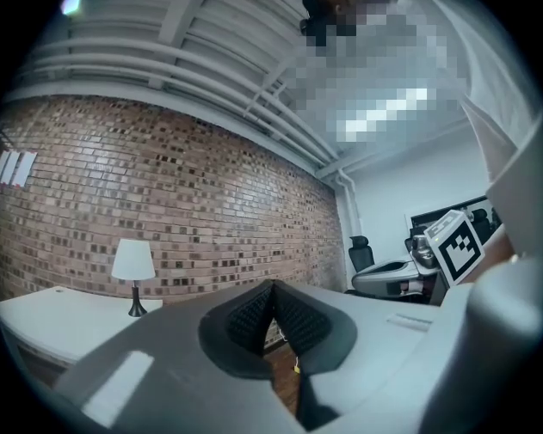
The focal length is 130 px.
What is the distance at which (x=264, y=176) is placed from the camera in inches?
57.98

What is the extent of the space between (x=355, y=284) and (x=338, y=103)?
92.78 inches

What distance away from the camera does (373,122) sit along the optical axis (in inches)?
42.99

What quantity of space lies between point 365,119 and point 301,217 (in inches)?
58.30

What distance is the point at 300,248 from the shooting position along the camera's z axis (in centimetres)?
159.9

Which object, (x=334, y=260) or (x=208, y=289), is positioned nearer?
(x=208, y=289)

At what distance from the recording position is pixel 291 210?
1.644m

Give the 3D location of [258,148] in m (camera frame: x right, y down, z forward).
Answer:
(-0.164, -0.877, 1.529)

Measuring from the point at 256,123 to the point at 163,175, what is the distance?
1.439 m

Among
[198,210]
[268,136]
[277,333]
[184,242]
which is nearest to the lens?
[184,242]

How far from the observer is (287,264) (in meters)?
1.394

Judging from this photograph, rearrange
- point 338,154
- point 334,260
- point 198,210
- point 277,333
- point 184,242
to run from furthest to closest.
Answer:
point 338,154 → point 334,260 → point 277,333 → point 198,210 → point 184,242

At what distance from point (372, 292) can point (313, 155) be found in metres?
2.242

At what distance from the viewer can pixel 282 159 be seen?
180.5cm

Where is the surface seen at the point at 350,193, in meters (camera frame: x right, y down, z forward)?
(1.642, -0.480, 2.430)

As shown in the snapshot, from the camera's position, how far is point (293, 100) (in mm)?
1422

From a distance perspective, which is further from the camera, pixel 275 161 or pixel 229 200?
pixel 275 161

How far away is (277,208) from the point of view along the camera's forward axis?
148.8cm

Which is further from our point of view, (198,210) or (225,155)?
(225,155)

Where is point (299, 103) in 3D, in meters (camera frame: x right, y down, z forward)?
(0.370, -1.472, 1.336)

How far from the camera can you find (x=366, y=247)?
156.6 cm

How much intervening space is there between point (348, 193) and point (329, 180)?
0.508m

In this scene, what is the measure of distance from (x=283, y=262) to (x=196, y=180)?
1.159 m
